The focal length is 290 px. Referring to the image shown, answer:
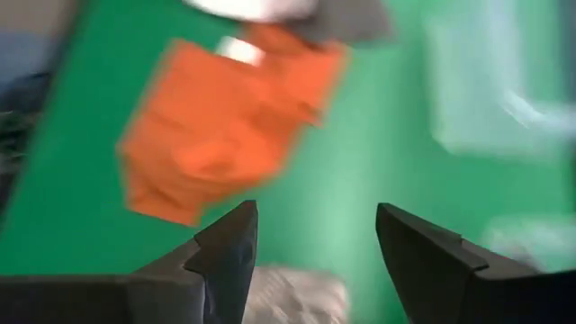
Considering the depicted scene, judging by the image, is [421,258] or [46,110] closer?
[421,258]

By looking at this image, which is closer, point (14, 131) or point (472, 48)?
point (14, 131)

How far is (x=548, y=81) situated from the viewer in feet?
1.459

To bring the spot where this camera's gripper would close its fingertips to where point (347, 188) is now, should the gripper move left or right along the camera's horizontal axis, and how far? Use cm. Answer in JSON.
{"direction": "right", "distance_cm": 6.7}

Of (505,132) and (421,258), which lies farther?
(505,132)

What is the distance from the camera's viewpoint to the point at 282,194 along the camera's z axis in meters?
0.394

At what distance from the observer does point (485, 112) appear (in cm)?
42.1

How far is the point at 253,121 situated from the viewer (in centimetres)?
38.8

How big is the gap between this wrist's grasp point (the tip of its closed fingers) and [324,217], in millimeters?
289

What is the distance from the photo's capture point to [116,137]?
37.0cm

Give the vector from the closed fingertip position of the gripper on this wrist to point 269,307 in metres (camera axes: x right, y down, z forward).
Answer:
(-0.036, 0.151, 0.231)

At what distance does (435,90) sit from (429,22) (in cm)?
12.3

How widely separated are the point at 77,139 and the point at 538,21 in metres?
0.711

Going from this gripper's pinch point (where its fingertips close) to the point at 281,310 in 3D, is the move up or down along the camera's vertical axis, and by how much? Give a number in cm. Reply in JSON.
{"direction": "down", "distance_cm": 15.6}

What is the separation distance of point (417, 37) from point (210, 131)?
0.348 m

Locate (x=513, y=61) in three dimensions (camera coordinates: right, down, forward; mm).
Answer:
(346, -157, 450)

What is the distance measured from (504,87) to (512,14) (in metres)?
0.141

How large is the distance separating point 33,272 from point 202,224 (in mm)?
190

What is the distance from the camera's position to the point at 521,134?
417 mm

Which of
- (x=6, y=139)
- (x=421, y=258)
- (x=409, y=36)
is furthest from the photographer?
(x=409, y=36)

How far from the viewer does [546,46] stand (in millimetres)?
461

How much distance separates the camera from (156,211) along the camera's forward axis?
1.189 feet

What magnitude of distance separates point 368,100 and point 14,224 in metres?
0.470

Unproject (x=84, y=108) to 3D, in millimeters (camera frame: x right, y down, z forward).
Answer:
(-269, -70, 375)

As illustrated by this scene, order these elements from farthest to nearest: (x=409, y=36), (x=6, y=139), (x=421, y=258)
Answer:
(x=409, y=36)
(x=6, y=139)
(x=421, y=258)

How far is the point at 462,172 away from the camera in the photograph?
0.401 meters

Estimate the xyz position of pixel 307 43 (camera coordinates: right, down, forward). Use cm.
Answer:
(2.4, -17.3, 42.4)
